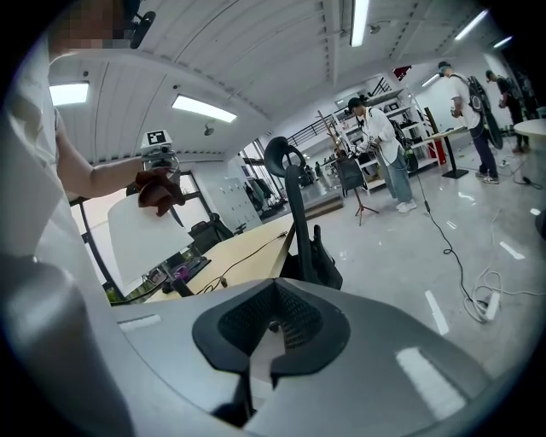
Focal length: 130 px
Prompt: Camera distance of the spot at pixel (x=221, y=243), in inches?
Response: About 49.7 inches

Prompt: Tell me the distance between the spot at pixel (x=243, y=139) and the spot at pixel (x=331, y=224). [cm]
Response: About 330.8 centimeters

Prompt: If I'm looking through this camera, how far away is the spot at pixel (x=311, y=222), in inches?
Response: About 109.7 inches

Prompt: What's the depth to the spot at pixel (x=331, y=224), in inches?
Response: About 85.1 inches

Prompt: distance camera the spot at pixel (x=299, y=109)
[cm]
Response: About 273.5 centimeters

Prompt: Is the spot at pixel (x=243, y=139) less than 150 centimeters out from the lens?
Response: No

